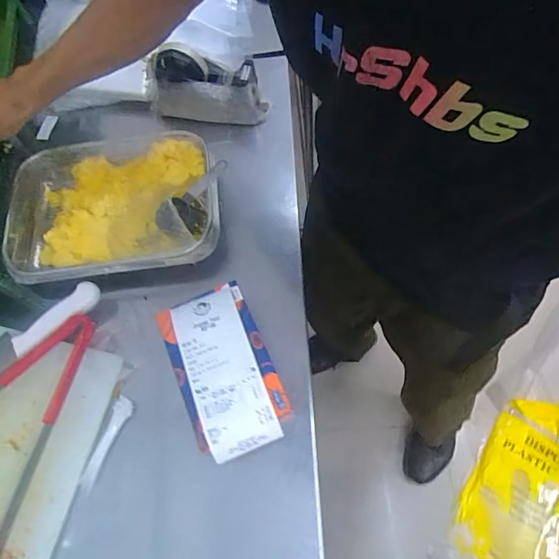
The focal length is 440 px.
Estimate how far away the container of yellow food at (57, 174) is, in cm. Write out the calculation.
Opposite edges: (5, 221), (217, 192)
Physical size ≈ 31.0 cm
Apparent size = √((217 - 5)² + (221 - 192)²) = 214 px
Distance = focal length · physical size / apparent size = 440 · 31.0 / 214 = 63.7 cm
